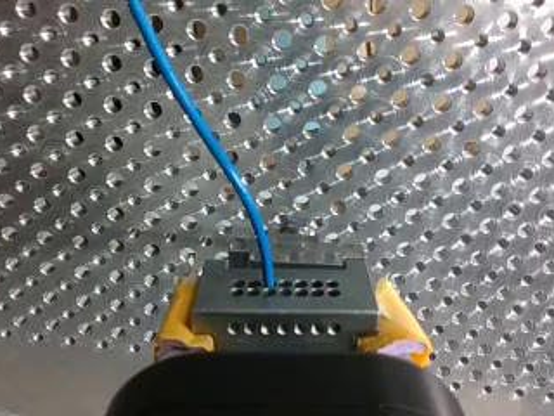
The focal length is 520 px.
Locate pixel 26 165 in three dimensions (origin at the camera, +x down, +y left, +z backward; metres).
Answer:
(-0.022, 0.133, -0.280)

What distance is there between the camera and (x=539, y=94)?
252 mm

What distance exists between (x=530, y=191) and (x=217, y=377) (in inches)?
9.27

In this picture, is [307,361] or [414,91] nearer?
[307,361]

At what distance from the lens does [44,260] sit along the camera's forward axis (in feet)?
0.993

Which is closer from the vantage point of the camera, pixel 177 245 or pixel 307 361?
pixel 307 361

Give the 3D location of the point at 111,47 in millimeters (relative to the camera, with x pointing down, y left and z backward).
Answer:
(-77, 79, -253)

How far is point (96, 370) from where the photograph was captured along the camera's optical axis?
0.334 meters

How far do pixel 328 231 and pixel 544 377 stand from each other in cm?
16.6

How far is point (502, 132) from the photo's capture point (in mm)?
261

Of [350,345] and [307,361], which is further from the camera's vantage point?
[350,345]

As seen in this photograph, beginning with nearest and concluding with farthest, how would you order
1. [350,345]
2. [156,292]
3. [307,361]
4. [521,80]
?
1. [307,361]
2. [350,345]
3. [521,80]
4. [156,292]

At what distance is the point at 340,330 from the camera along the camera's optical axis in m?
0.125

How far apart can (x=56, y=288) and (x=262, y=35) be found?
0.622 feet

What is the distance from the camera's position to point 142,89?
0.853 feet

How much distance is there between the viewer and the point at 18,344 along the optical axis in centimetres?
32.8

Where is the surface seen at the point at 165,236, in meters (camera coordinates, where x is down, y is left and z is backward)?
(0.016, 0.063, -0.293)

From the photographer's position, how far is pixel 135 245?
0.296 metres

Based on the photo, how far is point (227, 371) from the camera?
0.088 metres

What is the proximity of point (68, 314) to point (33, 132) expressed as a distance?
113 mm

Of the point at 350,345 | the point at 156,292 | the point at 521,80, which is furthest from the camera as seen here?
the point at 156,292

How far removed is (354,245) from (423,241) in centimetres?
3.8

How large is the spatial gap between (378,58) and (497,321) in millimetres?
170
